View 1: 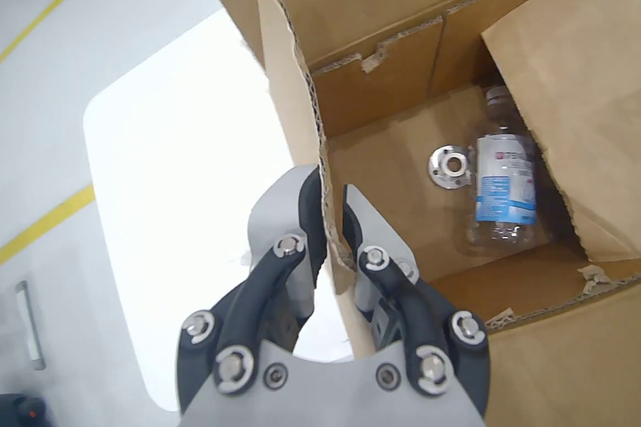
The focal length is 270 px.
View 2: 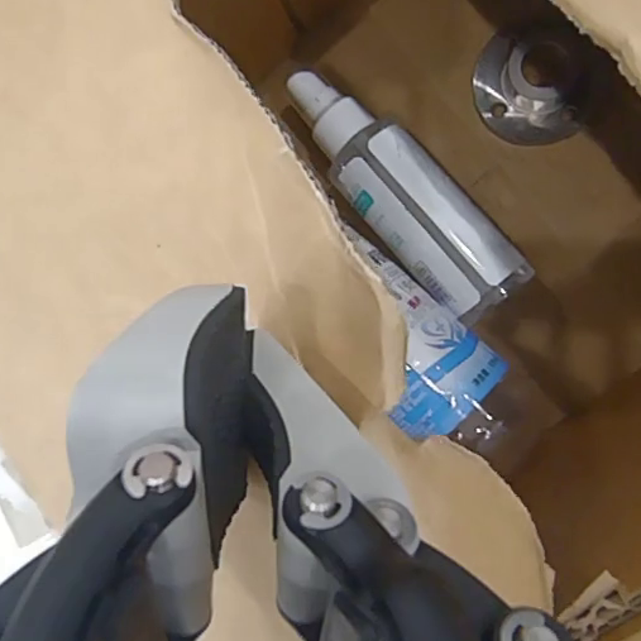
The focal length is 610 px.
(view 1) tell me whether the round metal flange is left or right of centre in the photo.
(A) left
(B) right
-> (B)
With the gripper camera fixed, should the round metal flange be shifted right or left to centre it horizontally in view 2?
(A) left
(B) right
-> (A)
